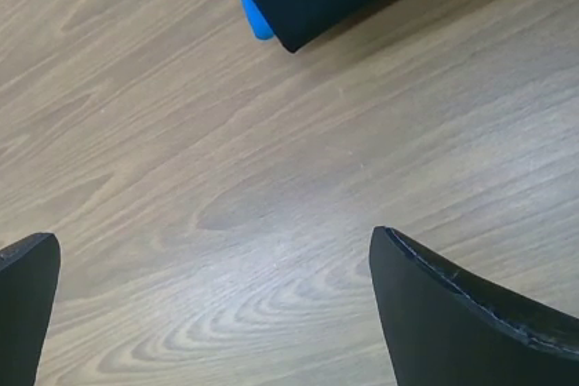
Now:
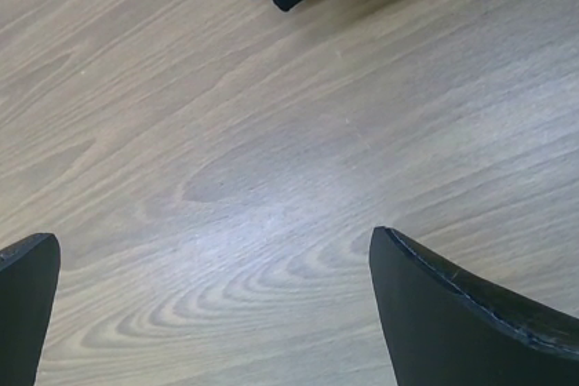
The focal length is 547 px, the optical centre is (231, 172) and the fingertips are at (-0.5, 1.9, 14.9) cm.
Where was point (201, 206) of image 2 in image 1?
[213, 234]
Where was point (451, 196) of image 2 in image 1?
[448, 220]
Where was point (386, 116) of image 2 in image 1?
[386, 147]
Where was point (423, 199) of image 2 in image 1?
[422, 223]
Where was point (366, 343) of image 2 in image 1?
[372, 361]
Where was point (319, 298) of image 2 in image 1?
[327, 319]
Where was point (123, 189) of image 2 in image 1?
[139, 219]
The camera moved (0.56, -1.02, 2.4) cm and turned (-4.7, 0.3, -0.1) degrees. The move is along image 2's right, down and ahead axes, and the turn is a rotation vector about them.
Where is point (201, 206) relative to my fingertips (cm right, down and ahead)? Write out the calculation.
Match in image 1: (213, 234)
Lens distortion: small
Without the rotation = (213, 234) rotated by (4.7, -0.3, 0.1) degrees = (210, 189)
Disparity in y = 189 - 206 = -17 px
Pixels from centre = 189 - 172 = 17 px
Depth = (focal length * move down - pixels from centre * move ahead) / disparity = (547 * (-1.02) - 17 * 2.4) / (-17) = (-557.94 - 40.8) / (-17) = -598.74 / (-17) = 35.2 cm
Right of the camera = (x - centre x) * depth / focal length = (201 - 231) * 35.2 / 547 = -1.9 cm
Down from the camera = (y - centre y) * depth / focal length = (206 - 172) * 35.2 / 547 = 2.2 cm
Offset = (right, down, depth) - fingertips = (-1.9, 2.2, 35.2) - (-0.5, 1.9, 14.9) = (-1.4, 0.3, 20.3) cm
Between the fingers? no
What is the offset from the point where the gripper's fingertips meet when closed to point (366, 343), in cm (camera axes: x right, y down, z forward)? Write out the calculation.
Match in image 1: (372, 361)
Lens distortion: small
Without the rotation = (372, 361) rotated by (4.7, -0.3, 0.1) degrees = (365, 312)
Disparity in y = 312 - 343 = -31 px
Pixels from centre = 312 - 172 = 140 px
Depth = (focal length * move down - pixels from centre * move ahead) / disparity = (547 * (-1.02) - 140 * 2.4) / (-31) = (-557.94 - 336) / (-31) = -893.94 / (-31) = 28.8 cm
Right of the camera = (x - centre x) * depth / focal length = (366 - 231) * 28.8 / 547 = 7.1 cm
Down from the camera = (y - centre y) * depth / focal length = (343 - 172) * 28.8 / 547 = 9.0 cm
Offset = (right, down, depth) - fingertips = (7.1, 9.0, 28.8) - (-0.5, 1.9, 14.9) = (7.6, 7.1, 13.9) cm
Between the fingers? no
